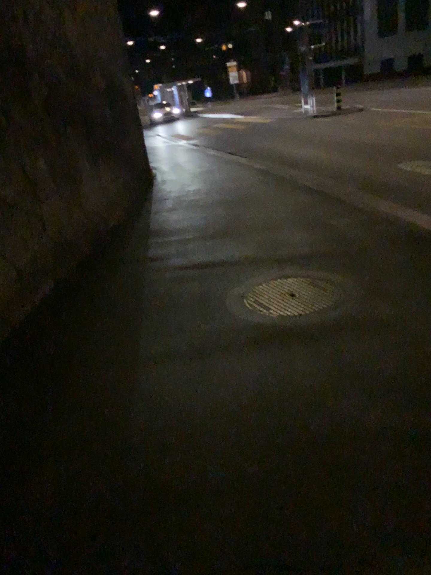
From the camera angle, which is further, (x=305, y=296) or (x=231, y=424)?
(x=305, y=296)

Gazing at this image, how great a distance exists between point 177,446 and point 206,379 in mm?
526

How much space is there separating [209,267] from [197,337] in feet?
4.26

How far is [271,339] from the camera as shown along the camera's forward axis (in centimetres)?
293

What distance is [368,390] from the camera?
2311 mm

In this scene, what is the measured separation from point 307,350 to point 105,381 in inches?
46.4

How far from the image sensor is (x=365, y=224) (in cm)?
495

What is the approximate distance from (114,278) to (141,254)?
66 centimetres

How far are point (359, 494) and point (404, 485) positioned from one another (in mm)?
173

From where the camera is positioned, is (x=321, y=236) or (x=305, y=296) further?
(x=321, y=236)

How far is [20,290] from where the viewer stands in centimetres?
367

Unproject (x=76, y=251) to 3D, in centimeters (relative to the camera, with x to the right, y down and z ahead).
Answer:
(-140, -30, 476)

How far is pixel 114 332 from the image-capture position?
10.7 feet

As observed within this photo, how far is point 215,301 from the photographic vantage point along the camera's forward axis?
356cm

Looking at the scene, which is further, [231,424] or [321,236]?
[321,236]

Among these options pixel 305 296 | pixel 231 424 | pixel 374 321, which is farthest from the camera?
pixel 305 296

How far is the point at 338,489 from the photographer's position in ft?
5.82

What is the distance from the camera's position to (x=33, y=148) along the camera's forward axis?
4.17 m

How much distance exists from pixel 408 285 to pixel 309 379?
1.46m

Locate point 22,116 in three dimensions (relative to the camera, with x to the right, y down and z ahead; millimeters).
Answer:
(-1633, -1397, 4000)

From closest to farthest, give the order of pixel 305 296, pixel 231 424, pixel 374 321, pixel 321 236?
pixel 231 424, pixel 374 321, pixel 305 296, pixel 321 236

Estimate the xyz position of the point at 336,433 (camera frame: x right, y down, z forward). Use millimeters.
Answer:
(534, 664, 2053)

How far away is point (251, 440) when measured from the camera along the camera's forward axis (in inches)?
82.0
